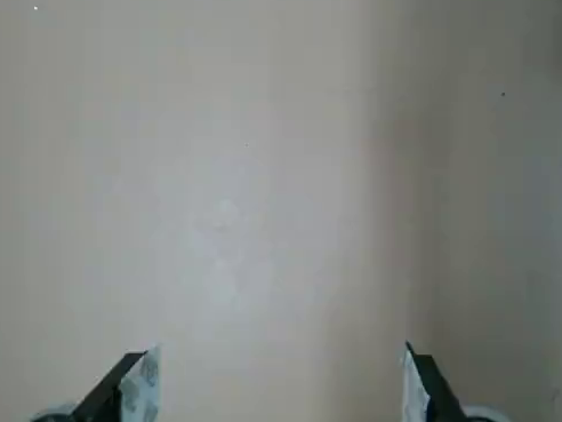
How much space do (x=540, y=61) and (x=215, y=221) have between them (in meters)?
0.42

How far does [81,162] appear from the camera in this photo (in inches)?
21.65

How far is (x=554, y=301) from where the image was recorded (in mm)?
531

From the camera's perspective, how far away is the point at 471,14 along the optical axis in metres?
0.48

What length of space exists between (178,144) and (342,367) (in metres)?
0.35

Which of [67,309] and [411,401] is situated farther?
[67,309]

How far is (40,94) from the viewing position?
537 millimetres

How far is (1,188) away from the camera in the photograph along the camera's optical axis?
56.5cm

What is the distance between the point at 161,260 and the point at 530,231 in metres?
0.46

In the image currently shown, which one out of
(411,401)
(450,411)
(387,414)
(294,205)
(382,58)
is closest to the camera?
(450,411)

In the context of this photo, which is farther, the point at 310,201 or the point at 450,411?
the point at 310,201

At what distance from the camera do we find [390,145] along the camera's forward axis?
1.681ft

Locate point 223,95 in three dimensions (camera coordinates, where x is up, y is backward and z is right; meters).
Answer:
(0.133, -0.519, -0.066)

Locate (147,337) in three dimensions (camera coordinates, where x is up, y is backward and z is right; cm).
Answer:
(-16.7, -58.9, -17.4)

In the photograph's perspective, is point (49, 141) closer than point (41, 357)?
Yes

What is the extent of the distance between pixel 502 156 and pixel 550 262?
0.15 m

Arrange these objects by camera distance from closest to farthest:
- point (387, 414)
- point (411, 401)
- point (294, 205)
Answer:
point (411, 401) < point (294, 205) < point (387, 414)

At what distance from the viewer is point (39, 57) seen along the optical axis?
52.9 centimetres

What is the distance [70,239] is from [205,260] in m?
0.17

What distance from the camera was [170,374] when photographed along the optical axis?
597 mm

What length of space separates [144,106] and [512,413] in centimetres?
61.0

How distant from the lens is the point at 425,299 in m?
0.55

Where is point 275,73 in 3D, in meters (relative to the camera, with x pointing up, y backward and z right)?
(0.156, -0.509, -0.005)
